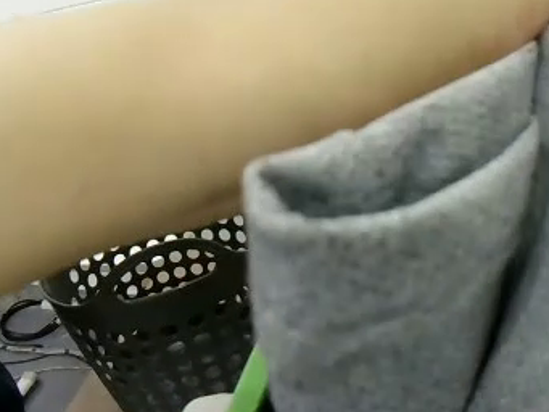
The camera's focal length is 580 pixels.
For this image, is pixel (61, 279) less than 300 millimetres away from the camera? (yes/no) no
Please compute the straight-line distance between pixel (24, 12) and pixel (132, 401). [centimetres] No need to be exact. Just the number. 163
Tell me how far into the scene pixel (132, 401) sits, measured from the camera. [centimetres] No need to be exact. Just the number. 51
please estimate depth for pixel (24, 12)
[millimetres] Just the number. 1737
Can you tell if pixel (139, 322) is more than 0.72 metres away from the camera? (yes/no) no
